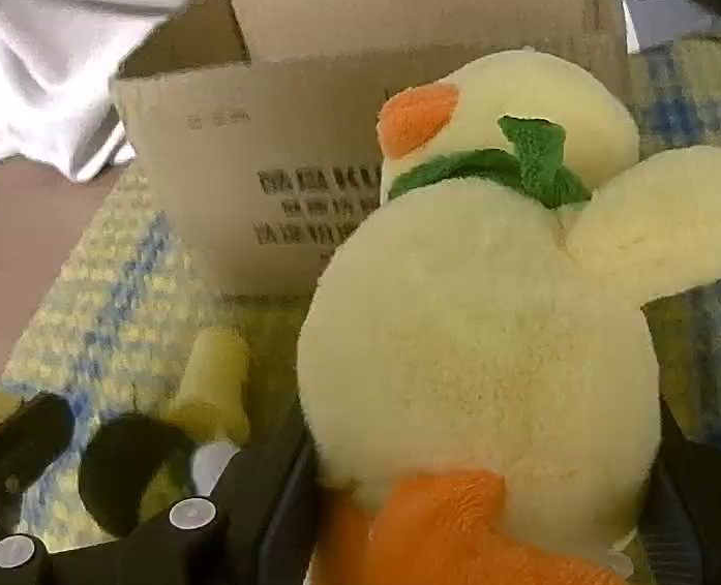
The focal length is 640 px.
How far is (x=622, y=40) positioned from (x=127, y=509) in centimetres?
25.1

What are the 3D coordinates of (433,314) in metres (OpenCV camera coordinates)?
(0.010, 0.003, 0.087)

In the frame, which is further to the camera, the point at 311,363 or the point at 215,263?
the point at 215,263

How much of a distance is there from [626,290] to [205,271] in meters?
0.270

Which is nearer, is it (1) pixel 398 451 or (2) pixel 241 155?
(1) pixel 398 451

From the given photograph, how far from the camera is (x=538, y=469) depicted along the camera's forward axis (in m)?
0.082

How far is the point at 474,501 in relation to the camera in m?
0.079

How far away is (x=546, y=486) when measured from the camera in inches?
3.23

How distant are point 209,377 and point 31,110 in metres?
0.330

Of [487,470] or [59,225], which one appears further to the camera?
[59,225]

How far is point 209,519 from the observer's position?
7.9 cm

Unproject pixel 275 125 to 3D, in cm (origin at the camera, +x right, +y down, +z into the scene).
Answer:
(-3.5, -6.5, 24.5)

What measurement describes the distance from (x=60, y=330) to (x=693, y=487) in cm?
37.8

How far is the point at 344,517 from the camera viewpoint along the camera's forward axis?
0.094 m

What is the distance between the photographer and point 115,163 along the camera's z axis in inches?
19.53

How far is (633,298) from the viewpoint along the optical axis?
0.287ft

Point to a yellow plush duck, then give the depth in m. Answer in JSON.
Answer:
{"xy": [483, 334], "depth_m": 0.085}

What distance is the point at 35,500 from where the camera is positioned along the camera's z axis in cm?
29.2
